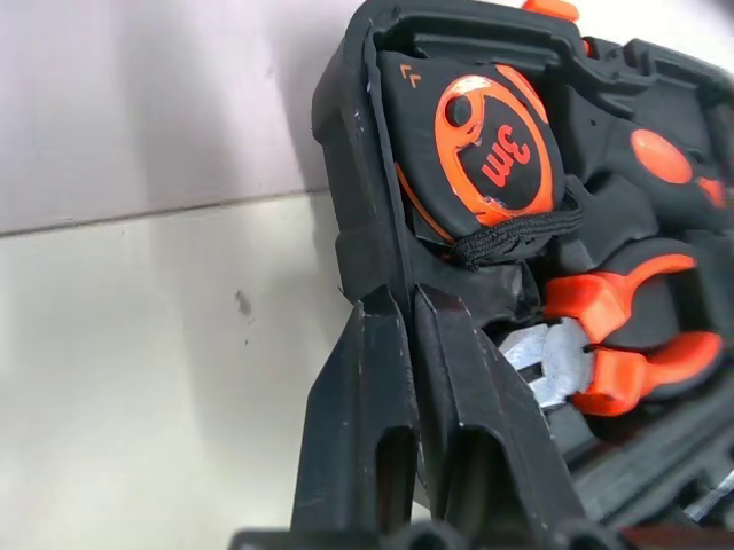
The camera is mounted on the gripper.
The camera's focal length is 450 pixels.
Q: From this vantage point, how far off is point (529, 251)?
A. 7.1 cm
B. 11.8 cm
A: B
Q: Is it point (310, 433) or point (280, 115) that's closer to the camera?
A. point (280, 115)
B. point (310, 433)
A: B
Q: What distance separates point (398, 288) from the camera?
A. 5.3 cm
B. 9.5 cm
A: B
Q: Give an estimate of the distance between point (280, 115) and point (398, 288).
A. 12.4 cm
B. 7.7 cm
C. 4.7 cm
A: B
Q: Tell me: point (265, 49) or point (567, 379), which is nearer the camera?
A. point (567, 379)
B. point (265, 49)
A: A
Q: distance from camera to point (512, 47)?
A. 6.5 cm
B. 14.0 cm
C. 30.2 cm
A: B
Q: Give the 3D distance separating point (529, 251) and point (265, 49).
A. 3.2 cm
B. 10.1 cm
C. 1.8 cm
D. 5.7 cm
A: B
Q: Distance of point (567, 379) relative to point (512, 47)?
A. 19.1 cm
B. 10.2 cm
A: B
